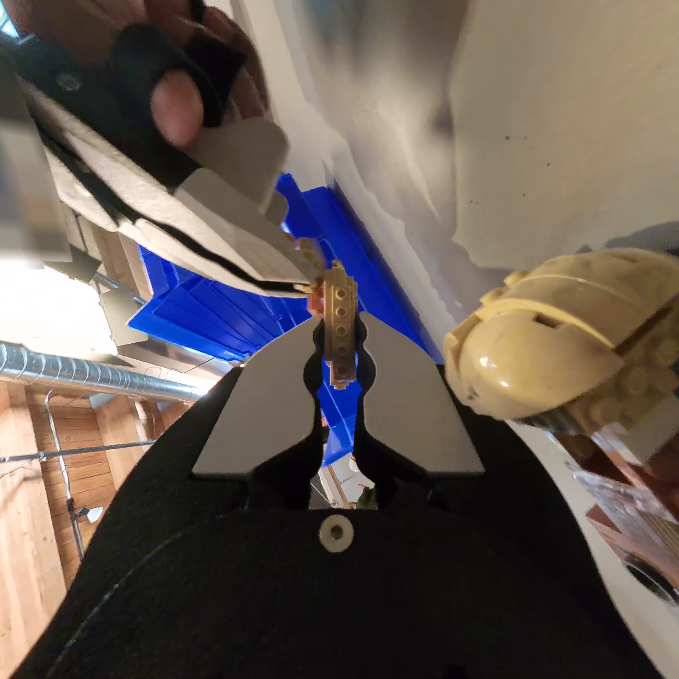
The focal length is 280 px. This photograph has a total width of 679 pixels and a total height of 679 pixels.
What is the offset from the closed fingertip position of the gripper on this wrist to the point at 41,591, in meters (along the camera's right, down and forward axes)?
(-1.882, 1.599, 1.656)

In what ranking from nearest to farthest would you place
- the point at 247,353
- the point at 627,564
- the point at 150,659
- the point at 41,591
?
the point at 150,659, the point at 627,564, the point at 247,353, the point at 41,591

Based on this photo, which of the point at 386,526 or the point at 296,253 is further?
the point at 296,253

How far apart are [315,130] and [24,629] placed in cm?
312.4

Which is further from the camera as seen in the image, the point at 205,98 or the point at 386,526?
the point at 205,98

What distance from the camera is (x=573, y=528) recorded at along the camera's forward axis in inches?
2.11

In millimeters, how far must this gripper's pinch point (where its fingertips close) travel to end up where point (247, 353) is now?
485

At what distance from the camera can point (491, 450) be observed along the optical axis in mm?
68

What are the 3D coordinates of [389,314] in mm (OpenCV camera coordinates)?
(36, -18, 208)

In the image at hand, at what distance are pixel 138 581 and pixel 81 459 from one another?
4013 mm

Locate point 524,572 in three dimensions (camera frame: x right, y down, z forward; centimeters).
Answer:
(2.9, 3.7, 4.5)

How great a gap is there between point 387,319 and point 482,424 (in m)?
0.135

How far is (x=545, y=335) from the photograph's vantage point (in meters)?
0.049

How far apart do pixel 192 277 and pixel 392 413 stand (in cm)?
34.2

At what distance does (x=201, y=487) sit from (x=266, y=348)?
0.051 meters

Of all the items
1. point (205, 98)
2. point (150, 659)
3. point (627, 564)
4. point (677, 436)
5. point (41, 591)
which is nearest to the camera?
point (150, 659)

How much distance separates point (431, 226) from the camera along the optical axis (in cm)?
13.2

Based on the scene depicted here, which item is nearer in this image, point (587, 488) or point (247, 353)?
point (587, 488)

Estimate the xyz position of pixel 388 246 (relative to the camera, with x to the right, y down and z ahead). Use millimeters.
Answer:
(32, -60, 185)

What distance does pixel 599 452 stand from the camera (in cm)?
7.5

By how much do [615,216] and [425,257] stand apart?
0.087 m

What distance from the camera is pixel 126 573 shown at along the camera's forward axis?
48 millimetres

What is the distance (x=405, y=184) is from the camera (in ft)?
0.444

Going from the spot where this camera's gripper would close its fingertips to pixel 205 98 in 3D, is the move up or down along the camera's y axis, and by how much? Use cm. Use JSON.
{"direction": "up", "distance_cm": 7.9}

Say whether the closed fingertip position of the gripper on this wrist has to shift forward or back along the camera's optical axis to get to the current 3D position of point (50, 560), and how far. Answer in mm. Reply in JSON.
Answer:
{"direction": "forward", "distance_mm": 1765}

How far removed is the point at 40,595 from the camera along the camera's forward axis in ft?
5.883

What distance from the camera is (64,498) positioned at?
256.5 cm
